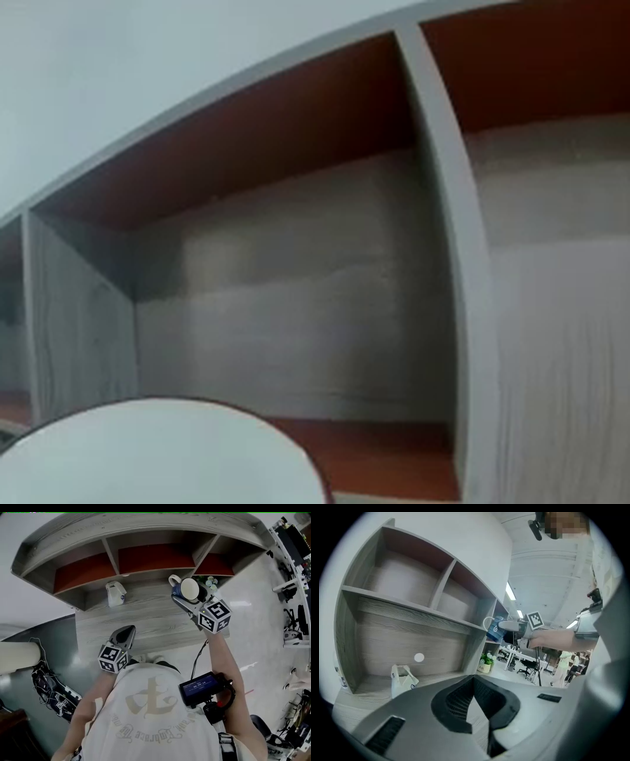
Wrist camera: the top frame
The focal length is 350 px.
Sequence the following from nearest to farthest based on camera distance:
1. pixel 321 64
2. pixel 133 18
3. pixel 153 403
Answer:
pixel 153 403 < pixel 321 64 < pixel 133 18

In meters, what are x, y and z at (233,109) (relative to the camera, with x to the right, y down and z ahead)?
(-0.046, -0.092, 0.226)

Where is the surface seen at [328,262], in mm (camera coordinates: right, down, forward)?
(11, 9, 316)

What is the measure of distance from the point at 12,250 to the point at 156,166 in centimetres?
26.5

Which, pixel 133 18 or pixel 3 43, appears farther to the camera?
pixel 3 43

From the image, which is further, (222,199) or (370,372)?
(222,199)

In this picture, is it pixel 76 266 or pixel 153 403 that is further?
pixel 76 266

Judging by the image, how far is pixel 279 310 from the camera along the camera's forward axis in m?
0.32

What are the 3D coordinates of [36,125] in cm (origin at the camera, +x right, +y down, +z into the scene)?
(-45.9, -25.9, 50.0)

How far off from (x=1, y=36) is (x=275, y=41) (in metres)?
0.82

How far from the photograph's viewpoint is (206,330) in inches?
13.18

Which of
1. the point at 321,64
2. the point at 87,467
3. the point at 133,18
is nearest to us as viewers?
the point at 87,467

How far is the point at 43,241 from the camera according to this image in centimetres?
25.7

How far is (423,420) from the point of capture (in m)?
0.27

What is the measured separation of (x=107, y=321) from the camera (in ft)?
1.01

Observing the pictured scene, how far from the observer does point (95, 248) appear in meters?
0.32

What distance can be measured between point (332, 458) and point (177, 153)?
234 mm

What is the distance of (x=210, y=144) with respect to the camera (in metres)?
0.26

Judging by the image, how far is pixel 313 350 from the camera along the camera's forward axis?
306 millimetres

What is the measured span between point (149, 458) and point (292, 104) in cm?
22.3

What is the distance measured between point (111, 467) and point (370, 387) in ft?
0.81

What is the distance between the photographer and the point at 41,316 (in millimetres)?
236

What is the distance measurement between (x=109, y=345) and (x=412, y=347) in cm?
27.9
